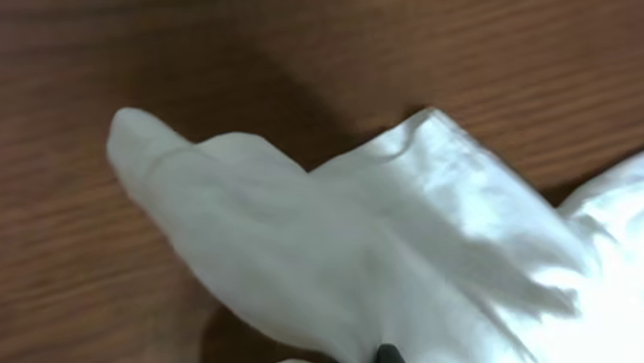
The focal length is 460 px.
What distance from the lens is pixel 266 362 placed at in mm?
196

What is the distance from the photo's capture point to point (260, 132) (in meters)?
0.203

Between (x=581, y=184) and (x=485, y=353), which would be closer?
(x=485, y=353)

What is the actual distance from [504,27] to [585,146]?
0.070m

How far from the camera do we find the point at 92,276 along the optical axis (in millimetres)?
193

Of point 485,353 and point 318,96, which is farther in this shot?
point 318,96

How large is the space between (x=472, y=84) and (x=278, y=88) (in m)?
0.090

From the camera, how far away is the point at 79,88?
19.8 centimetres

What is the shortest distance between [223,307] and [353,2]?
14.6cm

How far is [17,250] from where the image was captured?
0.629 feet

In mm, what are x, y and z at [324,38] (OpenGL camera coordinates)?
(1, 63, -208)

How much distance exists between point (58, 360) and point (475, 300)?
0.568ft

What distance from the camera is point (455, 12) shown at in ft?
0.703

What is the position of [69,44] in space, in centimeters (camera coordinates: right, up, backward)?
(-10.3, 5.6, -19.9)

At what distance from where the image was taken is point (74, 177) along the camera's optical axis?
0.196 meters

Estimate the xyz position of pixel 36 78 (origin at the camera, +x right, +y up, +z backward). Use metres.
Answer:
(-0.116, 0.041, -0.197)

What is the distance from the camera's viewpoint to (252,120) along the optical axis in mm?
203

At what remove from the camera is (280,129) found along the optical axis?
0.670ft

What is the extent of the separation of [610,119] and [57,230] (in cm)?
25.7

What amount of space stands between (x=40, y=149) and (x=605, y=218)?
251 mm

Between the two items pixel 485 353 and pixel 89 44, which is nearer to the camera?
pixel 485 353
